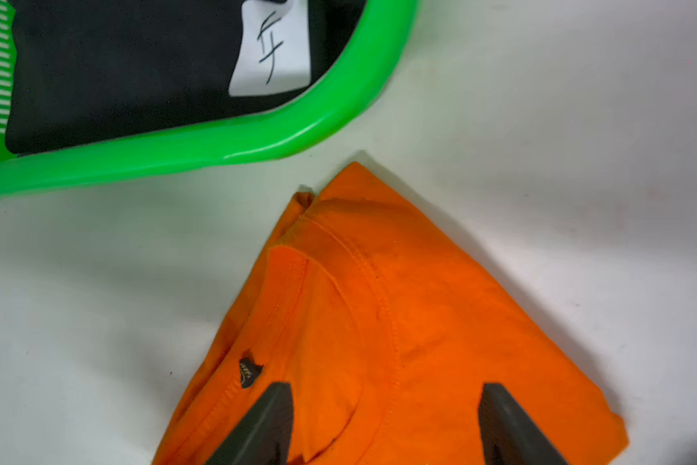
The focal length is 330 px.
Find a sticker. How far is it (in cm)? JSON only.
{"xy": [272, 69], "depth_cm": 16.3}
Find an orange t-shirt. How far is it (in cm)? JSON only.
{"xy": [367, 315], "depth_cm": 17.9}
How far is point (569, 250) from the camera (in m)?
0.172
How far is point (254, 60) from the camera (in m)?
0.168
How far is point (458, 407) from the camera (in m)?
0.175
